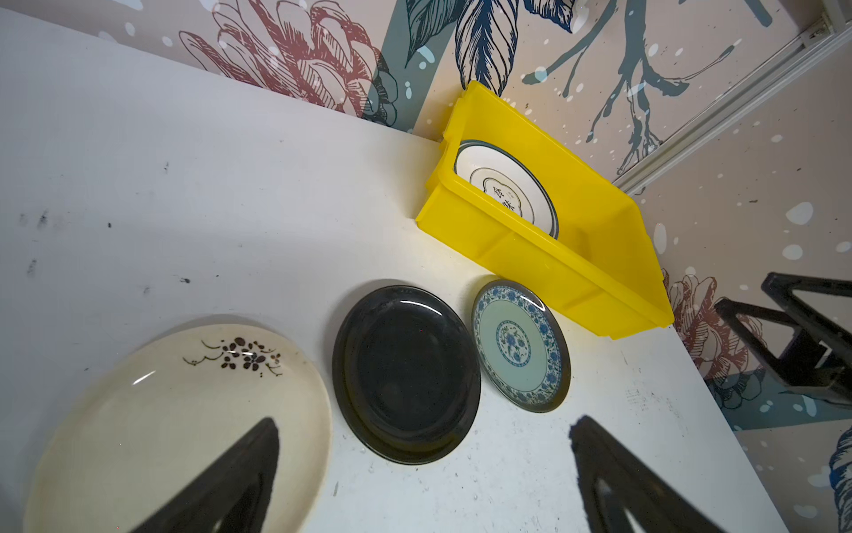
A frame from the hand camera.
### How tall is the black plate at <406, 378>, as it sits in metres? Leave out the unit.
0.017

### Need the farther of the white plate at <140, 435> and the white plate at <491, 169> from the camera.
white plate at <491, 169>

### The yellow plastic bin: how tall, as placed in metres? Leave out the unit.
0.098

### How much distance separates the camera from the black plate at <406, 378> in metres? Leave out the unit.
0.286

